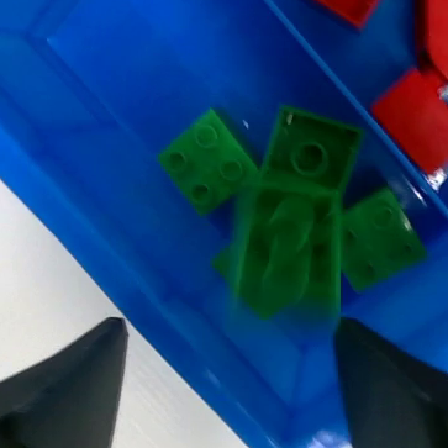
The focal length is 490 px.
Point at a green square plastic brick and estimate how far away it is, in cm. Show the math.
Location: (209, 165)
Edge pixels: (184, 133), (232, 196)
Size in the image = √((232 - 184)² + (196 - 133)²) = 79 px
Real size ≈ 3.2 cm
Distance = focal length · real size / size in the image = 490 · 3.2 / 79 = 19.8 cm
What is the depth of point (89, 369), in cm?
11.1
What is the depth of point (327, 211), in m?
0.17
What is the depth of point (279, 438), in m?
0.16
